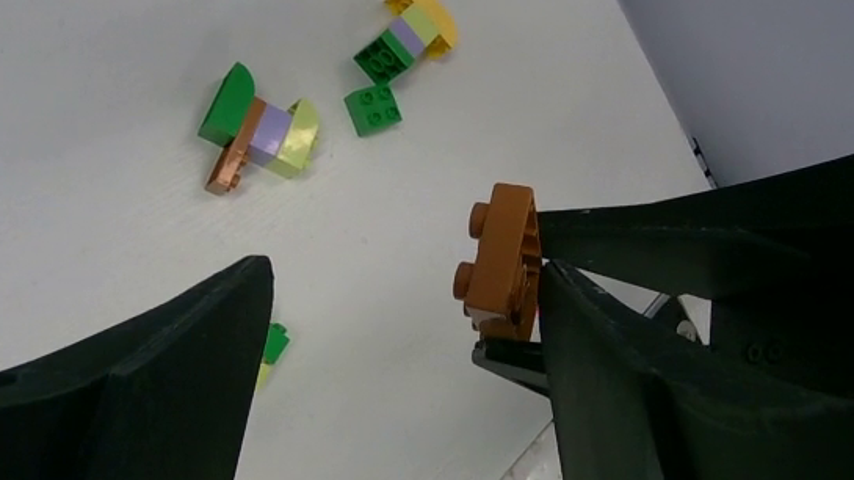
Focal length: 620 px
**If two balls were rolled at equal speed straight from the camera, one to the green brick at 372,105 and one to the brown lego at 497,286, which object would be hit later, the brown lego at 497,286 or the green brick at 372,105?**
the green brick

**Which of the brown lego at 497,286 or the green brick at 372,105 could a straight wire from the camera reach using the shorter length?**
the brown lego

